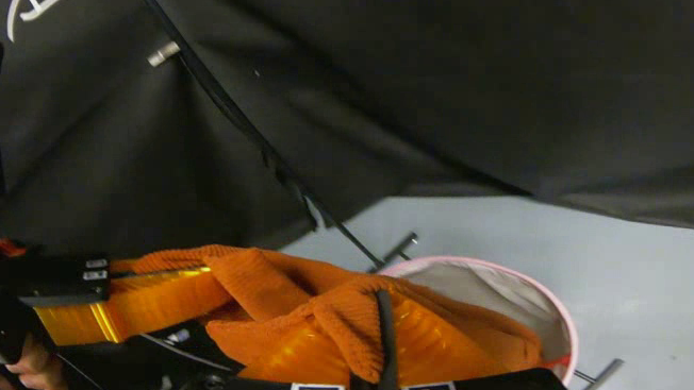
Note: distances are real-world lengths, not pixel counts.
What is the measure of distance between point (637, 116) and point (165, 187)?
1434mm

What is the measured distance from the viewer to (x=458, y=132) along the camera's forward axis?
2.516 feet

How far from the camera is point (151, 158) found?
1070 mm

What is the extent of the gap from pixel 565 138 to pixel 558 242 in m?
0.364

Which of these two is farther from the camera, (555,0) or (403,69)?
(403,69)

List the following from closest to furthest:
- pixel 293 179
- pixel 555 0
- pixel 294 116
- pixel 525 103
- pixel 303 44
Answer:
pixel 555 0, pixel 525 103, pixel 303 44, pixel 294 116, pixel 293 179

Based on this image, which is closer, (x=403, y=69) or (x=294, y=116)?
(x=403, y=69)

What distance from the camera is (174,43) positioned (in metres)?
0.784

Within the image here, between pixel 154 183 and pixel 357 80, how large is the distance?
86.5cm

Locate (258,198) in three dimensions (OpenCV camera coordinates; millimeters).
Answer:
(-351, 22, 1318)

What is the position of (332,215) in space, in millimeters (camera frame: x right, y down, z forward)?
(-56, 91, 1330)

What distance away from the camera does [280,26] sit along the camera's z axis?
0.708m

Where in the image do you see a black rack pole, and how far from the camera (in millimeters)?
(195,60), 818 millimeters

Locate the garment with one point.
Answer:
[281, 289]

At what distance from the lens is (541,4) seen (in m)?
0.398

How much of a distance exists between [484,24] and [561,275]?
2.367 ft

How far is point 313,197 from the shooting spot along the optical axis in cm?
126.4

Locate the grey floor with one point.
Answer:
(664, 283)

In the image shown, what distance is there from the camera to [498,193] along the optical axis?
0.998 m

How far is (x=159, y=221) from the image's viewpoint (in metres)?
1.193
